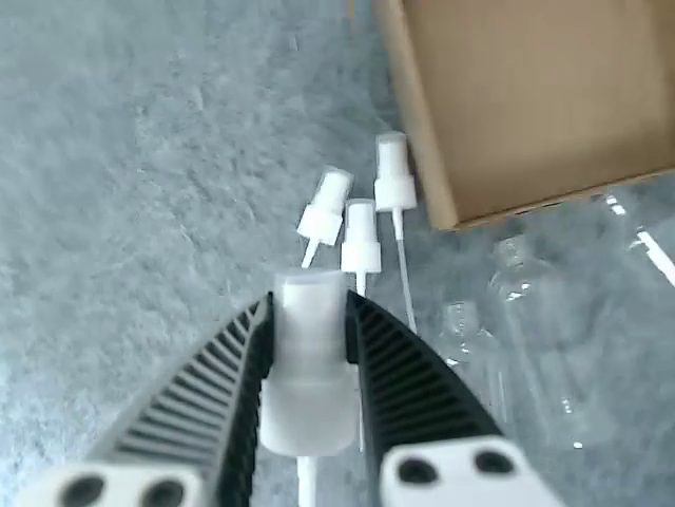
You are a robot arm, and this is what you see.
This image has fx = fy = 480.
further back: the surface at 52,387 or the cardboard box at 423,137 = The surface at 52,387
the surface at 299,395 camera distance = 12.9cm
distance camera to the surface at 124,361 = 29.6cm
